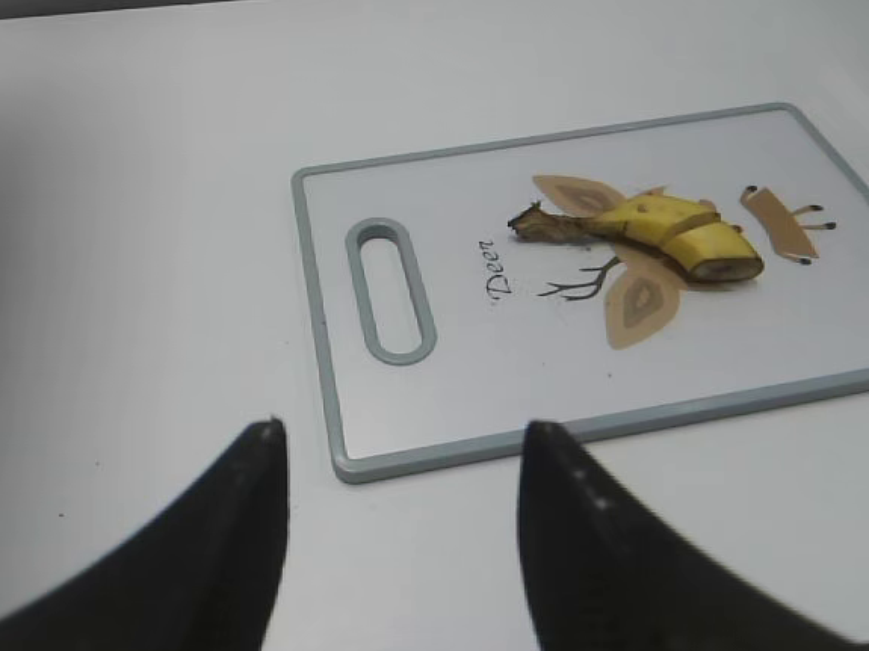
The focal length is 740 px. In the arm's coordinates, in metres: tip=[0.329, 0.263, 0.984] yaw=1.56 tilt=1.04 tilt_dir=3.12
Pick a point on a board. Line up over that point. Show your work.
Board: pixel (357, 461)
Spot straight below the gripper: below the image
Gap right in the image ≈ -0.013 m
Gap up in the image ≈ 0.109 m
Image right, in the arm's axes = (cos(yaw), sin(yaw)) = (cos(1.56), sin(1.56)) = (0.011, 1.000)
Image up, in the arm's axes = (-sin(yaw), cos(yaw)) = (-1.000, 0.011)
Move = gap right × image right + gap up × image up = -0.013 × (0.011, 1.000) + 0.109 × (-1.000, 0.011) = (-0.109, -0.012) m
New position = tip + move = (0.329, 0.263) + (-0.109, -0.012) = (0.220, 0.251) m
Length of the move = √((-0.109)² + (-0.012)²) = 0.110 m
Lined up to begin with (within 0.02 m)? 0.110 ≥ 0.02, so no
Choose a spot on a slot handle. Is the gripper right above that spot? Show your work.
Slot handle: pixel (389, 287)
Spot straight below the gripper: below the image
Gap right in the image ≈ 0.001 m
Gap up in the image ≈ 0.221 m
Image right, in the arm's axes = (cos(yaw), sin(yaw)) = (cos(1.56), sin(1.56)) = (0.011, 1.000)
Image up, in the arm's axes = (-sin(yaw), cos(yaw)) = (-1.000, 0.011)
Move = gap right × image right + gap up × image up = 0.001 × (0.011, 1.000) + 0.221 × (-1.000, 0.011) = (-0.221, 0.003) m
New position = tip + move = (0.329, 0.263) + (-0.221, 0.003) = (0.108, 0.266) m
Length of the move = √((-0.221)² + 0.003²) = 0.221 m
Lined up (within 0.02 m)? 0.221 ≥ 0.02, so no
